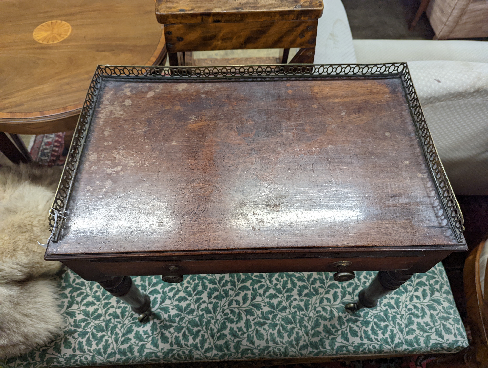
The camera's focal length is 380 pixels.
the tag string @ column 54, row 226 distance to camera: 0.587 m
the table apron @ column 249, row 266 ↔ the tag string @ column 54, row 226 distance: 0.315 m
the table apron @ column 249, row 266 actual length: 0.631 m
